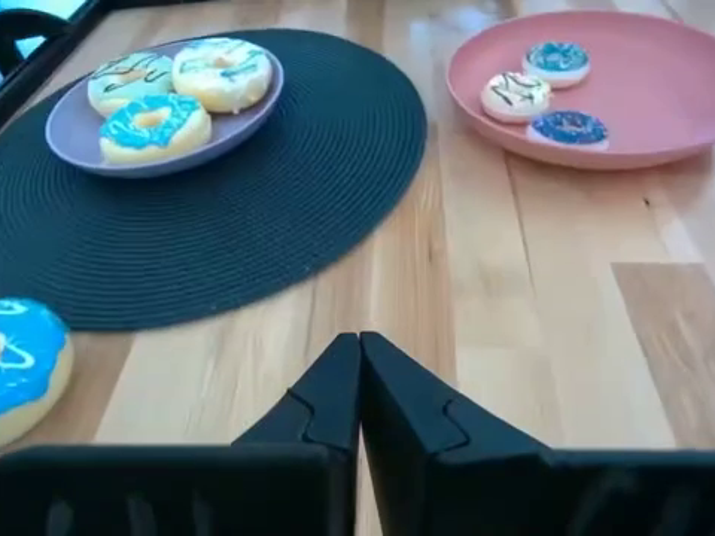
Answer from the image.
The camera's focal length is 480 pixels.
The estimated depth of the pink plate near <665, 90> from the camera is thirty-seven centimetres.
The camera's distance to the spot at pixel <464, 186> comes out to thirty-three centimetres.
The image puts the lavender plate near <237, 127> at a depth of thirty-seven centimetres.
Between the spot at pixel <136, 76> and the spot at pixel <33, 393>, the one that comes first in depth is the spot at pixel <33, 393>.
